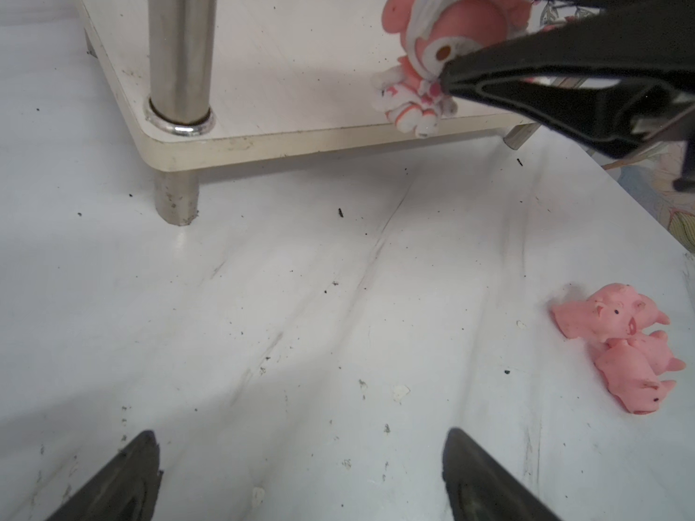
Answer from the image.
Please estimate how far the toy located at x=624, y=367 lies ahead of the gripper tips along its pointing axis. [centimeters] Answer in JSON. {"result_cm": 12.1}
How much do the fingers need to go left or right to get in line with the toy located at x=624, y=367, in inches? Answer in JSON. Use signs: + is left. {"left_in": -9.9}
